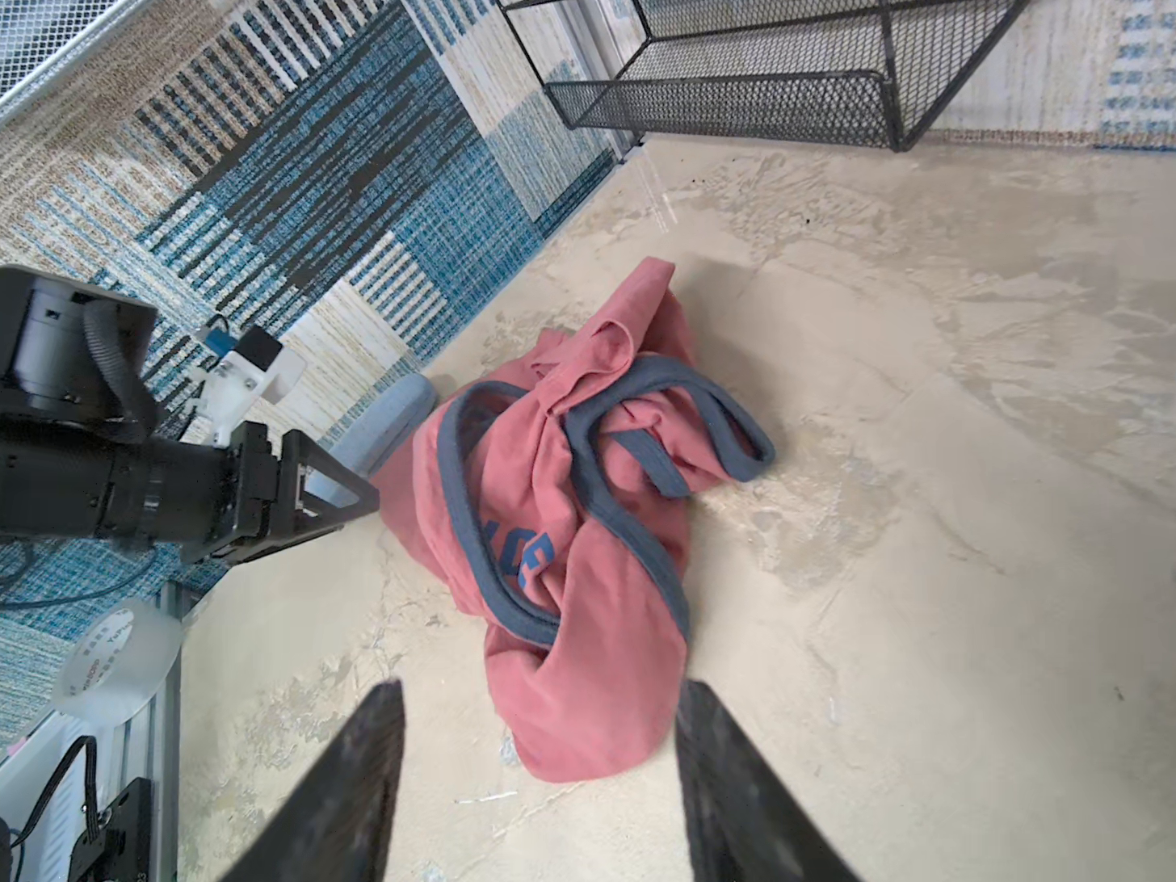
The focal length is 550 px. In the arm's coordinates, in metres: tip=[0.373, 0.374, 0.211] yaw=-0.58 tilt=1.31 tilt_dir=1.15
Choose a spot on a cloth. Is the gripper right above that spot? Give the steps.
Cloth: at (540, 482)
Going straight down, the gripper lands at: (783, 871)
Gap right in the image ≈ -0.068 m
Gap up in the image ≈ 0.160 m
Image right, in the arm's axes = (cos(yaw), sin(yaw)) = (cos(-0.58), sin(-0.58)) = (0.836, -0.548)
Image up, in the arm's axes = (-sin(yaw), cos(yaw)) = (0.548, 0.836)
Move = gap right × image right + gap up × image up = -0.068 × (0.836, -0.548) + 0.160 × (0.548, 0.836) = (0.031, 0.171) m
Target = tip + move = (0.373, 0.374) + (0.031, 0.171) = (0.404, 0.545) m
Length of the move = √(0.031² + 0.171²) = 0.174 m
Lined up (within 0.02 m)? 0.174 ≥ 0.02, so no
